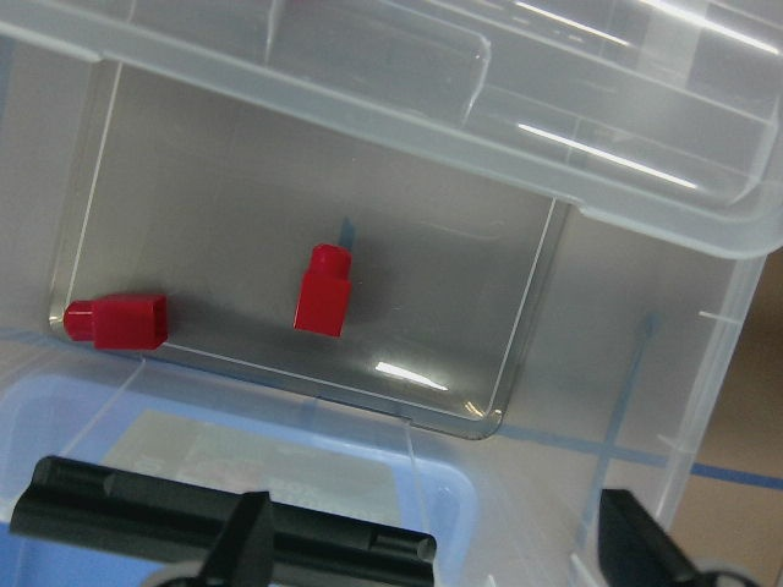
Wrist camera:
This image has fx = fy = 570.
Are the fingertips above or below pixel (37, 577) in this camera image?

In the camera image, the fingertips are above pixel (37, 577).

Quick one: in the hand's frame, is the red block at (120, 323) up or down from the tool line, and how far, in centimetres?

The red block at (120, 323) is 2.1 cm up.

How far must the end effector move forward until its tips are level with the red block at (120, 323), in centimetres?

18.9 cm more.

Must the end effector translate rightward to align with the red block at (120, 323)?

No

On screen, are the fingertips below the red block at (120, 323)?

Yes.

